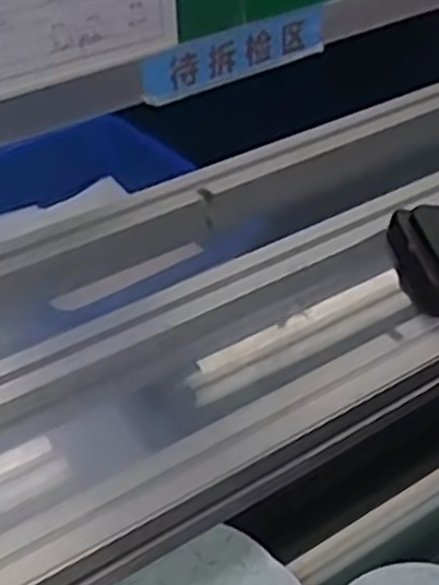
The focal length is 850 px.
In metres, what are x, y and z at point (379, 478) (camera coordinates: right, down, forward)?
(0.349, 0.406, 1.804)

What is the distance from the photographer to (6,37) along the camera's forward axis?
1.461 feet

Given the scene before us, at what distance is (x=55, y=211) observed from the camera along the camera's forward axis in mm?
1252

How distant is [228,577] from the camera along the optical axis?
642mm

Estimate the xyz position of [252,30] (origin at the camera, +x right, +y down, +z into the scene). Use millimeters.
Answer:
(21, -150, 524)

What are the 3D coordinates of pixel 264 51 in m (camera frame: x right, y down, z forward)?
(0.028, -0.141, 0.537)

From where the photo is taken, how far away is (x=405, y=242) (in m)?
0.631

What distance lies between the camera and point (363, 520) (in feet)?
5.998

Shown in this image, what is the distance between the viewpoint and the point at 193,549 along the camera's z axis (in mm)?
662

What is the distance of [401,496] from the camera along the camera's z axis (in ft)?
5.891

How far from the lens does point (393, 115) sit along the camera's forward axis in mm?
874

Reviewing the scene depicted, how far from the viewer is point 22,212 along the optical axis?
1.224 metres
